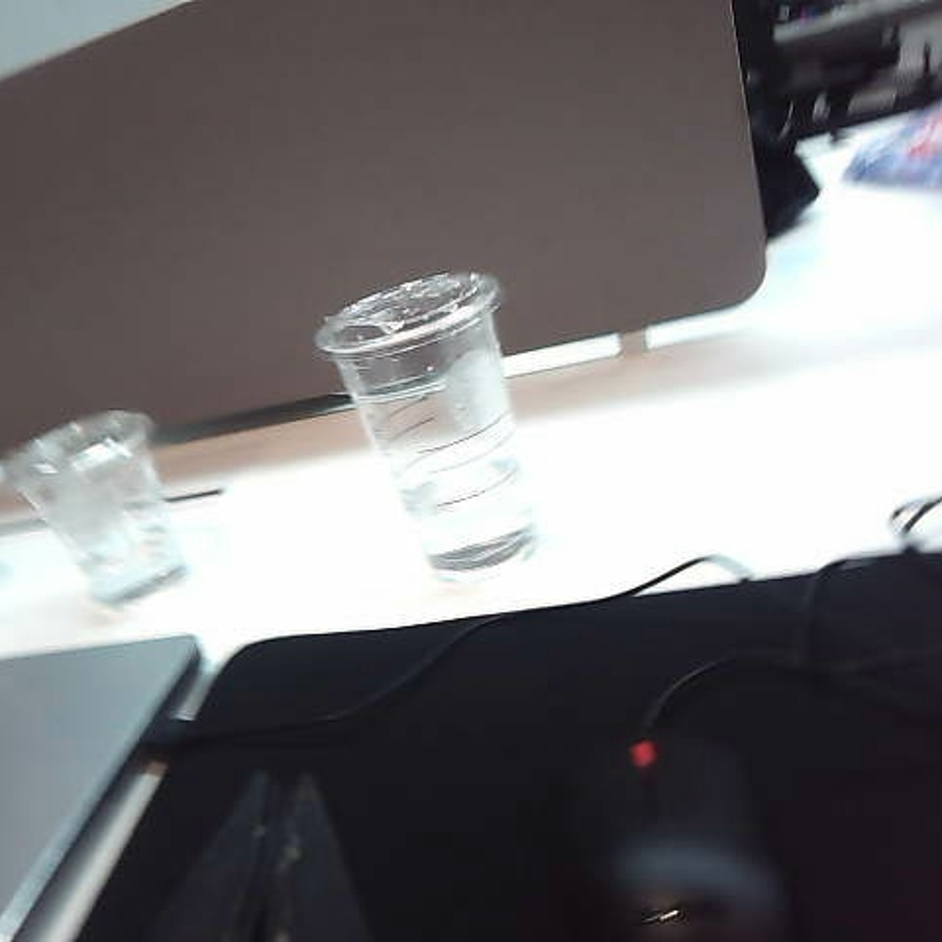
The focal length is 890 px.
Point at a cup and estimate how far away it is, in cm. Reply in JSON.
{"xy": [413, 348], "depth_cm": 41.5}
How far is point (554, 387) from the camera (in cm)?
70.4
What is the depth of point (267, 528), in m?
0.631
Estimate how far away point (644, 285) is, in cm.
67.9
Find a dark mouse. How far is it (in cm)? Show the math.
Position in the image: (676, 868)
Edges: (572, 839), (760, 839)
Size in pixels = 760 - 572 = 188 px
Physical size ≈ 5.4 cm
Depth = focal length * physical size / size in pixels = 890 * 5.4 / 188 = 25.6 cm
